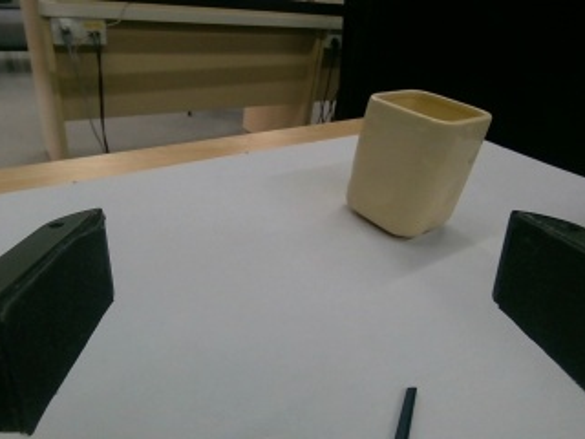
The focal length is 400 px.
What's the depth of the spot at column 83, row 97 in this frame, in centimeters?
Roughly 141.0 centimeters
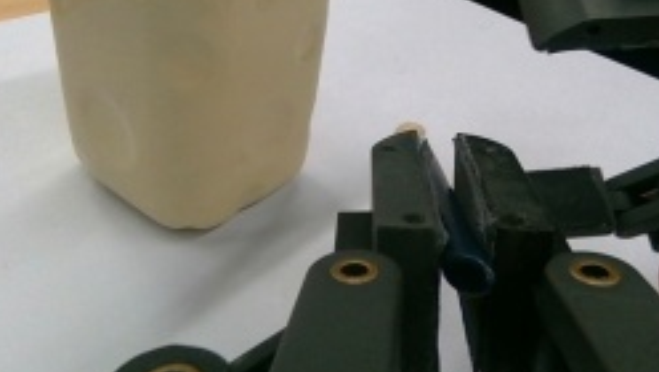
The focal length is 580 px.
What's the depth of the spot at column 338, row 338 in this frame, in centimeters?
Roughly 6.4 centimeters
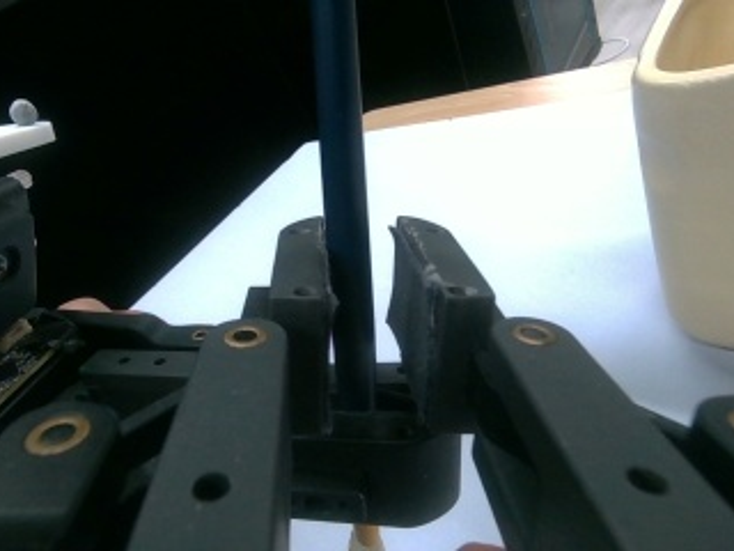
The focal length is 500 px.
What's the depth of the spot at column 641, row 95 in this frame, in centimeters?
Roughly 14.7 centimeters
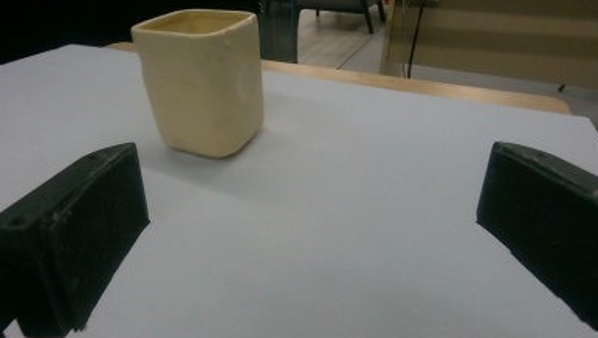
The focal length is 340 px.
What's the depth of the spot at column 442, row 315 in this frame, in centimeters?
Roughly 18.4 centimeters
